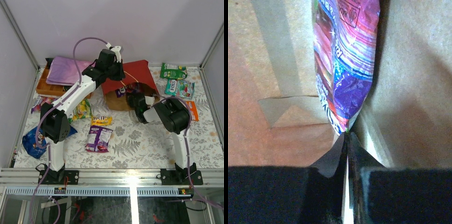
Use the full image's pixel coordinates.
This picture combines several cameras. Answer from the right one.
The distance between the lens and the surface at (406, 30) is 0.088 meters.
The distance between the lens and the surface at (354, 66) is 0.126 meters.
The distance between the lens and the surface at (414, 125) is 0.100 meters.
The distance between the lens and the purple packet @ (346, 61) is 0.128 meters.
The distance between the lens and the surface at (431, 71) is 0.078 meters.
